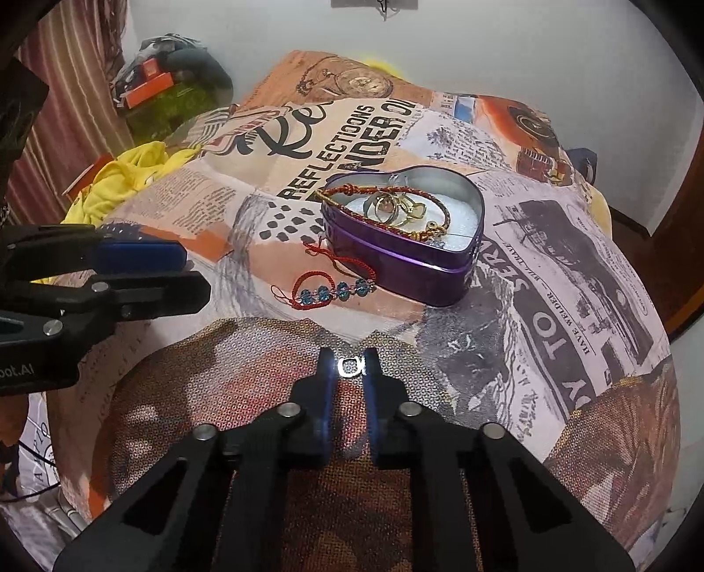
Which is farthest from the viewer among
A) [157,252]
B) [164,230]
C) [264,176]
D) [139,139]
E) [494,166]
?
[139,139]

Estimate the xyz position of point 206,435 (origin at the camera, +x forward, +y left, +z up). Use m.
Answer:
(0.063, 0.039, -0.041)

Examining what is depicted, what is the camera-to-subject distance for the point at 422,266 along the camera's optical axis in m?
0.121

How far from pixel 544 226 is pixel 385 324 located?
0.170 metres

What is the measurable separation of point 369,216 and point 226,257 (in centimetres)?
9.0

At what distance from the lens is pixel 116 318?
71 millimetres

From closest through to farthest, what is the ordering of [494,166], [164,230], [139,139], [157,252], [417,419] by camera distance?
[417,419] → [157,252] → [164,230] → [494,166] → [139,139]

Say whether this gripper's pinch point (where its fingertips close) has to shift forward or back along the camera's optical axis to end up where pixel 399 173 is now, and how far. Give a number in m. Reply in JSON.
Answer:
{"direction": "forward", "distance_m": 0.040}

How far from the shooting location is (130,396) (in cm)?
9.2

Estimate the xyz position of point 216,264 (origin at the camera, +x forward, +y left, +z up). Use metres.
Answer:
(0.149, 0.075, 0.016)

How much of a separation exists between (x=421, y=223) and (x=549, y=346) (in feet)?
0.323

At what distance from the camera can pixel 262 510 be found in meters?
0.042

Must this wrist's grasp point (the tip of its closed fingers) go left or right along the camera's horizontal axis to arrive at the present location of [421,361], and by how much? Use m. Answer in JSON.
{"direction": "right", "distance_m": 0.035}

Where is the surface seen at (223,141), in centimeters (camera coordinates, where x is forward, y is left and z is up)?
(25.7, 13.7, 17.3)

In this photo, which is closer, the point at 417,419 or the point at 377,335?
the point at 417,419

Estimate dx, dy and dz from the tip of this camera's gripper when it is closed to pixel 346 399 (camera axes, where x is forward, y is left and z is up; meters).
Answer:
(-0.018, -0.001, -0.010)

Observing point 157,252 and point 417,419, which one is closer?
point 417,419

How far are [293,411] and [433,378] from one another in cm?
6.7

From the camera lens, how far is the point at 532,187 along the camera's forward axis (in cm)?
21.1

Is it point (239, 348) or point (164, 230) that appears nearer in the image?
point (239, 348)

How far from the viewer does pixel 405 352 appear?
4.88 inches

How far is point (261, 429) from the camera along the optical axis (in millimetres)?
68

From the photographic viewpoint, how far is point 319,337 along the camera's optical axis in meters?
0.133

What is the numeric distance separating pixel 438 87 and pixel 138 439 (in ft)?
5.010

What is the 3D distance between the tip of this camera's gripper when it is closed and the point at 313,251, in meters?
0.075

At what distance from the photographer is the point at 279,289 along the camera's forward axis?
5.94 inches

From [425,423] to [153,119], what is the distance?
1.752 metres
